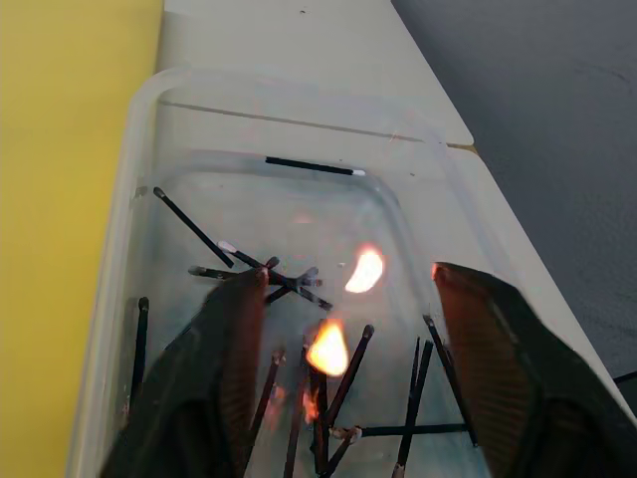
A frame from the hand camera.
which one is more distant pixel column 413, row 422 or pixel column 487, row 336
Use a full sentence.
Of pixel column 413, row 422 and pixel column 487, row 336, the one with the larger depth is pixel column 413, row 422.
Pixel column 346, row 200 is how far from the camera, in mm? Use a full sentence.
The distance between the camera and pixel column 346, row 200 comes out to 228 millimeters.
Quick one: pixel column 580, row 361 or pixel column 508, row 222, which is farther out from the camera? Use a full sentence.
As for pixel column 508, row 222 and pixel column 580, row 361, the farther away is pixel column 508, row 222.
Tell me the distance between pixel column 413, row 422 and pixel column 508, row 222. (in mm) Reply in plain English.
Straight-line distance, pixel column 413, row 422 to pixel column 508, row 222: 162 millimeters.
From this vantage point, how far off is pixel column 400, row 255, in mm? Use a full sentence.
Pixel column 400, row 255 is at a depth of 216 millimeters.
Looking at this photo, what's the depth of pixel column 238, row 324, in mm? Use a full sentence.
Pixel column 238, row 324 is at a depth of 75 millimeters.
